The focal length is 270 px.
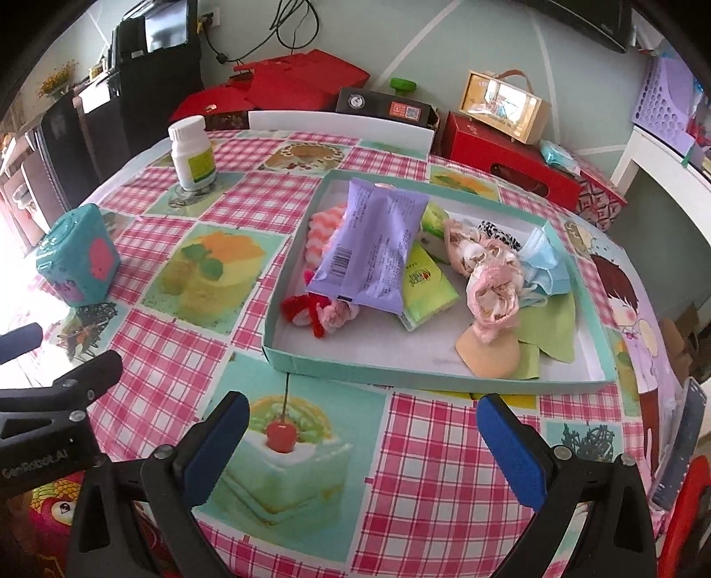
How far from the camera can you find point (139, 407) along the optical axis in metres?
0.143

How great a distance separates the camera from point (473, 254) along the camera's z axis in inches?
7.45

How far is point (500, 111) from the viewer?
0.452 metres

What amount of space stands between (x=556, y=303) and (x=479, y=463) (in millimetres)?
179

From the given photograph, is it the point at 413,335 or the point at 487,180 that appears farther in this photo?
the point at 487,180

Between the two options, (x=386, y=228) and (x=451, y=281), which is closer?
(x=386, y=228)

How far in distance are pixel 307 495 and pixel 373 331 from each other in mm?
121

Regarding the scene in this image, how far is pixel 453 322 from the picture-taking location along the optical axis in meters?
0.211

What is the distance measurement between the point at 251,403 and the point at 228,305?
0.085 meters

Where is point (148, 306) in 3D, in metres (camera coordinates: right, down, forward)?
(-0.194, -0.007, 0.195)

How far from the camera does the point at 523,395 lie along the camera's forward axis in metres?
0.180

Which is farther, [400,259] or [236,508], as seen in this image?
[400,259]

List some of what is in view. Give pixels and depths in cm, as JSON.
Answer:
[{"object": "crumpled pink cloth", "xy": [488, 285], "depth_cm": 17.4}, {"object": "purple packet", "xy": [373, 249], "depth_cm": 18.2}, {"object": "pink knit", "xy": [322, 231], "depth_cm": 23.6}, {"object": "green tissue pack", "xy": [426, 285], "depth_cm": 19.2}, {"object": "blue face mask", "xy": [546, 262], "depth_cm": 20.4}]

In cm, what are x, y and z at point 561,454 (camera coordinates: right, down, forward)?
(6.1, 4.3, 5.8)

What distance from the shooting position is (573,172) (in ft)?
1.391

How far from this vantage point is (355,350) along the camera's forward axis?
189 millimetres

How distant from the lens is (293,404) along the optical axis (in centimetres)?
16.5

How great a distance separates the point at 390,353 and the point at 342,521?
11.7 centimetres
